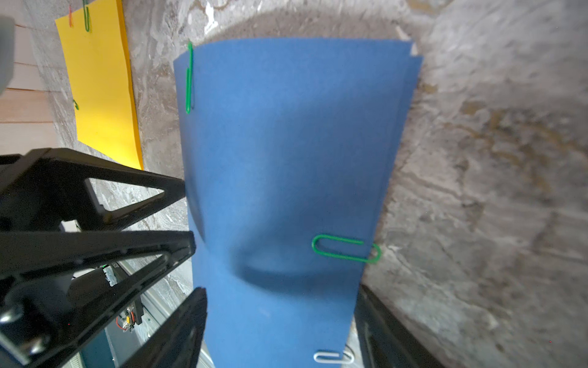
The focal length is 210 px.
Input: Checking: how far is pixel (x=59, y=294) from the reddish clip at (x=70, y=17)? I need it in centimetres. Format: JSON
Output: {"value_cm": 29.9}
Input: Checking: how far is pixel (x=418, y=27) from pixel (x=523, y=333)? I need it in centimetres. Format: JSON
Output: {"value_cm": 9.5}
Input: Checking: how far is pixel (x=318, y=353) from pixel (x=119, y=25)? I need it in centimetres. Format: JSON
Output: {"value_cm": 26.5}
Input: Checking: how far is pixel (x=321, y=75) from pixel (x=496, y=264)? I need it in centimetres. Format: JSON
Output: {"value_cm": 8.3}
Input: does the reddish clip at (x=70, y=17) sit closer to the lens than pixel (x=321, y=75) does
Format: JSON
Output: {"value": false}
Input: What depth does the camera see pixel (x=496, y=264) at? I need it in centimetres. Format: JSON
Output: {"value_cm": 6.9}
